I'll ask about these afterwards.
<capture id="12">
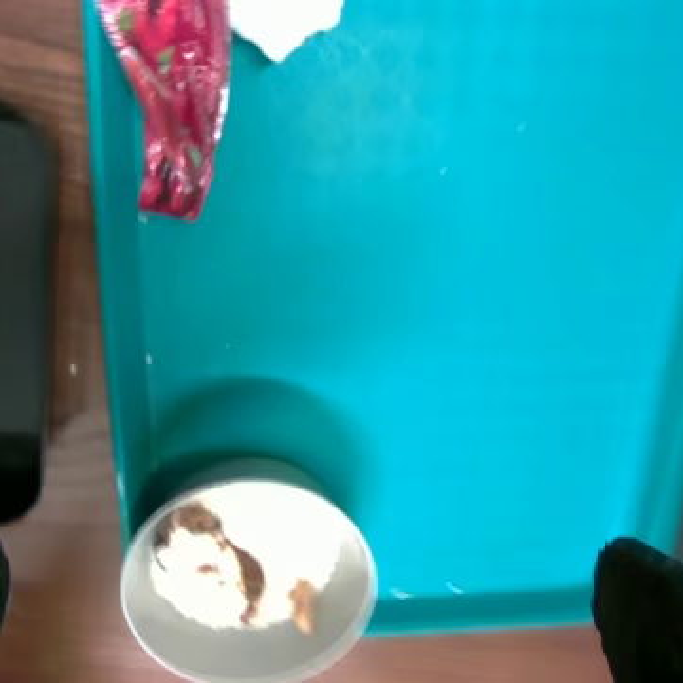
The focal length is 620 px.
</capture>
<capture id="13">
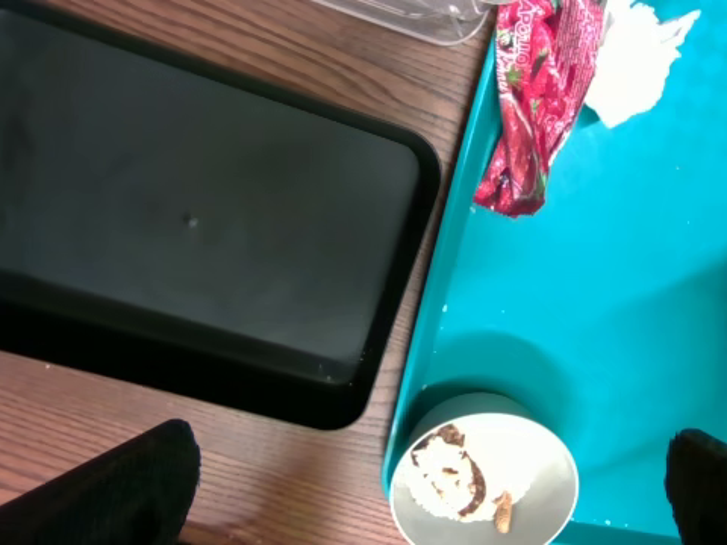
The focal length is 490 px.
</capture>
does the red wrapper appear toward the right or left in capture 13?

Right

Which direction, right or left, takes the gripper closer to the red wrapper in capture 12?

Left

